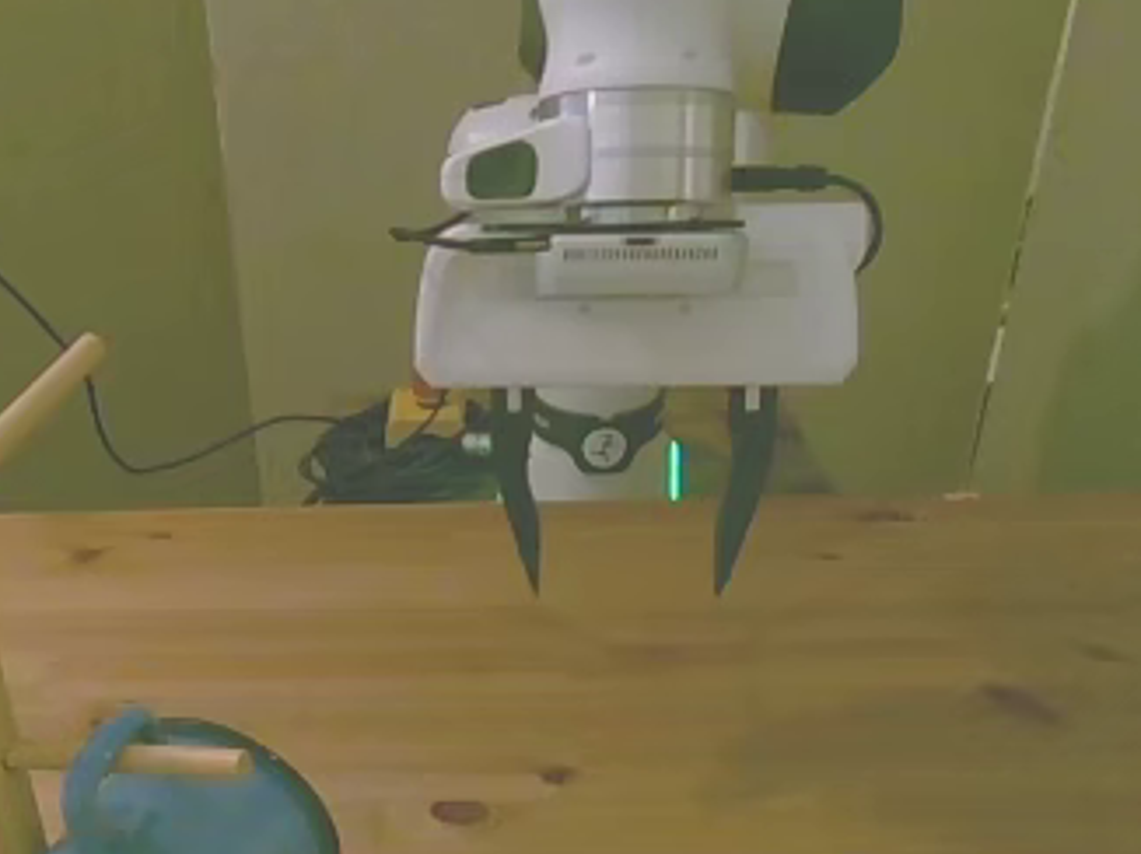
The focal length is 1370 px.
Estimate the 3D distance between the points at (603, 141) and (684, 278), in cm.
7.3
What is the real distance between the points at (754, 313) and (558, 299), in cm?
8.8
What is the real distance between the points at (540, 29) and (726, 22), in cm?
9.4
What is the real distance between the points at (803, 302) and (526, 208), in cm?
13.1
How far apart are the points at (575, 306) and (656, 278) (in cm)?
3.8
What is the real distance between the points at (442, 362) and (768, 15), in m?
0.222
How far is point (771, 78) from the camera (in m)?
0.659
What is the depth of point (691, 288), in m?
0.621
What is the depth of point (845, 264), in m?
0.607
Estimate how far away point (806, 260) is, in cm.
60.9
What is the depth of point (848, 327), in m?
0.613
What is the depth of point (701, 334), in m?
0.622
